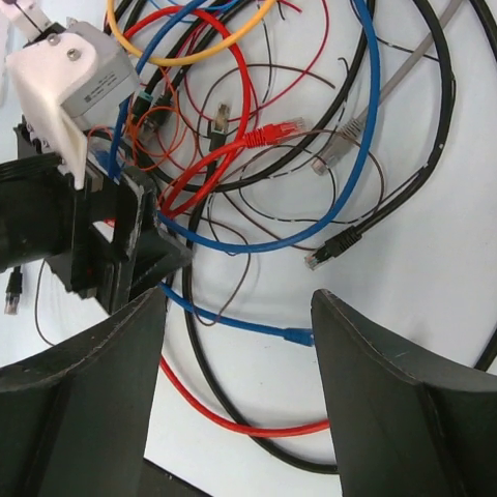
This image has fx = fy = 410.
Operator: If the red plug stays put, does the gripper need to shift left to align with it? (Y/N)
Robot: N
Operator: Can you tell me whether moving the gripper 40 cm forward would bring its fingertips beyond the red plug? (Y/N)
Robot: Y
